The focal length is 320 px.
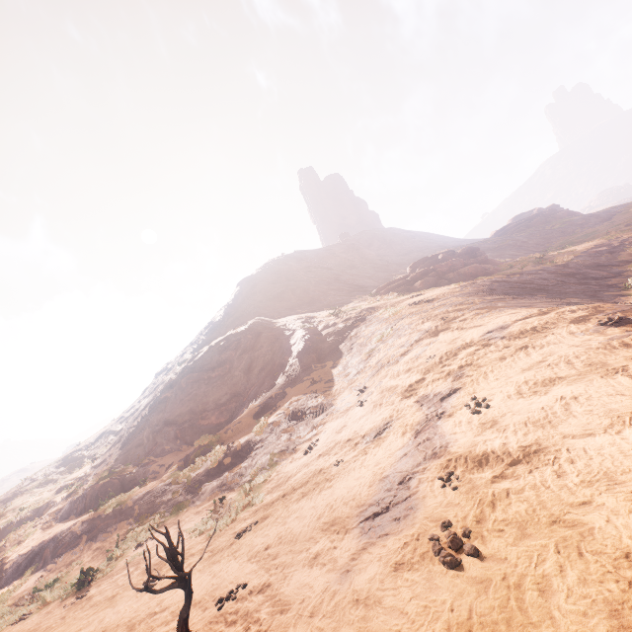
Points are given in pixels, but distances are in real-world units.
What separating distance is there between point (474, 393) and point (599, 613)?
19.9 ft

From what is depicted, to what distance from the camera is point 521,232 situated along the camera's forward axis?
180 feet

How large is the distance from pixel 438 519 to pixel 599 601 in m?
2.41

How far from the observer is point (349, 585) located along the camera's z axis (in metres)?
4.86

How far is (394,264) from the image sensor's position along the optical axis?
6119cm

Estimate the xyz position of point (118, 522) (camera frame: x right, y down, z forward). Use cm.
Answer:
(-991, 1041, 1590)

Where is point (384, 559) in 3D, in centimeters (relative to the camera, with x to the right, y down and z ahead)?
(109, 385, 500)

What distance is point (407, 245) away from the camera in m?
72.1

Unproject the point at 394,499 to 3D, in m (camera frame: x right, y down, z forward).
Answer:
(1.59, 3.70, 6.39)

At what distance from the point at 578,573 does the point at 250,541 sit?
290 inches

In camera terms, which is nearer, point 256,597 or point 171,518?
point 256,597

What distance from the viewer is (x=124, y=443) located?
25094 millimetres

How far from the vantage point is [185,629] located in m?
5.40

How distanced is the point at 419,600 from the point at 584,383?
556cm

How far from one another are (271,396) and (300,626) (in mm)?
16097

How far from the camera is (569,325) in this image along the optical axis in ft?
31.4

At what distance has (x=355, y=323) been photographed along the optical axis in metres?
22.0

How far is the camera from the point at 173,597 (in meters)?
7.27

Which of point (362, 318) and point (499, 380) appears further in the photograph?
point (362, 318)

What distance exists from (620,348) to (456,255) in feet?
98.7

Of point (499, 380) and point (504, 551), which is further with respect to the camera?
point (499, 380)

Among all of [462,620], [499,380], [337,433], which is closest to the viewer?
[462,620]

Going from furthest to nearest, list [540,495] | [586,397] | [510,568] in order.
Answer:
[586,397] → [540,495] → [510,568]
